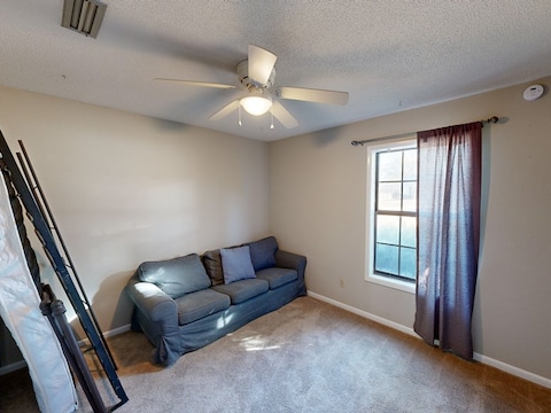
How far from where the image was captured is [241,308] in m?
2.92

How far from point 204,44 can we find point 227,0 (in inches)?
16.1

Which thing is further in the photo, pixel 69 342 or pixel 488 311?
pixel 488 311

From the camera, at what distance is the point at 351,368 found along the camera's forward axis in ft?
7.34

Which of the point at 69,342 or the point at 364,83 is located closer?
the point at 69,342

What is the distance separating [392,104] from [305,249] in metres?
2.20

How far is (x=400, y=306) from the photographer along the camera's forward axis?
9.30ft

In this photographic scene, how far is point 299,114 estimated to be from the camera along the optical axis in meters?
2.82

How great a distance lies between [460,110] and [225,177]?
2.88 meters

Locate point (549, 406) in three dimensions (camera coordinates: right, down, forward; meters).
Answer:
(1.98, 1.44, 1.79)

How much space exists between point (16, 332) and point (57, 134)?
1.74 meters

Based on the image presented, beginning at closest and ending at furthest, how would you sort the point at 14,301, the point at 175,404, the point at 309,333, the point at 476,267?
the point at 14,301 → the point at 175,404 → the point at 476,267 → the point at 309,333

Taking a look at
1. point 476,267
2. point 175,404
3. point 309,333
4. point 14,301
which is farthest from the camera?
point 309,333

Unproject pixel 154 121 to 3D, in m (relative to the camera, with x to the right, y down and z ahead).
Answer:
(-1.39, -0.99, 3.06)

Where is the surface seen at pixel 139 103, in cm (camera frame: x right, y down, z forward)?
(-134, -102, 262)

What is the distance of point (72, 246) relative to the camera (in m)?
2.59

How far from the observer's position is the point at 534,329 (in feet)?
6.62

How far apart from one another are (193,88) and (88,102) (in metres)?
1.20

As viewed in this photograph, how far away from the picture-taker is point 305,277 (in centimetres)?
382

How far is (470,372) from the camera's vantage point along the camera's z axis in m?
2.15

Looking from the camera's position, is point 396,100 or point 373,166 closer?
point 396,100

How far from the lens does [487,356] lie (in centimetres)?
225

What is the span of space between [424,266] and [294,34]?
2.37 metres
